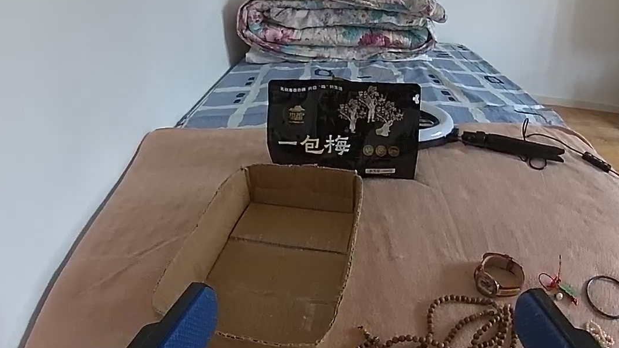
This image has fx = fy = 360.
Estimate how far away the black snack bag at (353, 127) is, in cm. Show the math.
Physical size ≈ 23.2 cm
Edge pixels: (268, 122), (417, 131)
Size in the image = √((417 − 268)² + (131 − 122)²) = 149 px
Depth = focal length × physical size ÷ size in the image = 360 × 23.2 ÷ 149 = 56.1 cm
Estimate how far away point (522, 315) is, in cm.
9.9
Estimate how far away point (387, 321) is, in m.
0.35
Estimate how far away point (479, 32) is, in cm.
167.2
